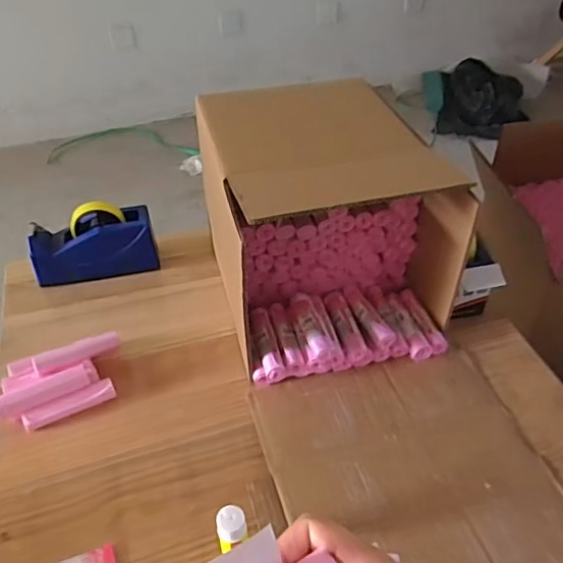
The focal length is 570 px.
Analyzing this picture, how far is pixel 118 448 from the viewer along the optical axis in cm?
72.7

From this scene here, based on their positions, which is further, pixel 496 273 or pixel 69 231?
pixel 69 231

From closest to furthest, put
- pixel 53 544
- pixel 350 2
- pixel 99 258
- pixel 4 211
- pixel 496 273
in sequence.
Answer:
1. pixel 53 544
2. pixel 496 273
3. pixel 99 258
4. pixel 4 211
5. pixel 350 2

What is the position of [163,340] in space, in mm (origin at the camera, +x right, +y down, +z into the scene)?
(-184, 94, 890)

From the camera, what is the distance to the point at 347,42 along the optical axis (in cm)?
255.8

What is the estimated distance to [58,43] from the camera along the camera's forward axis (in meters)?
2.236

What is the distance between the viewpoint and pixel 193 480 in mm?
693

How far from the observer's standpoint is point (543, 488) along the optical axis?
2.209ft

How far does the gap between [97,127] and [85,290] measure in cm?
163.1

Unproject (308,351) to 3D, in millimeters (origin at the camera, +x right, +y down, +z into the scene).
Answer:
(38, 98, 780)

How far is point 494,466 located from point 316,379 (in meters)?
0.260

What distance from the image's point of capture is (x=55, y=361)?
787mm

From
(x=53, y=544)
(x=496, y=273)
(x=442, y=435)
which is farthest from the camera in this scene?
(x=496, y=273)

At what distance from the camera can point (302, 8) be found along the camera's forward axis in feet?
7.985

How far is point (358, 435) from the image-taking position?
2.414ft

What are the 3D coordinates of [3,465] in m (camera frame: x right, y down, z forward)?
(-0.348, 0.232, 0.708)

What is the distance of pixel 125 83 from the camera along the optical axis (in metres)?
2.322

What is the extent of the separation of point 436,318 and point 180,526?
46.3 centimetres

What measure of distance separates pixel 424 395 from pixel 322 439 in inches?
6.24

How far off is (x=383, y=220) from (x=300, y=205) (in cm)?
19.5

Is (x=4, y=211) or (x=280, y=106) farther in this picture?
(x=4, y=211)

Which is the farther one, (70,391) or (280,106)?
(280,106)

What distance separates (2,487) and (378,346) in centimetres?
51.5
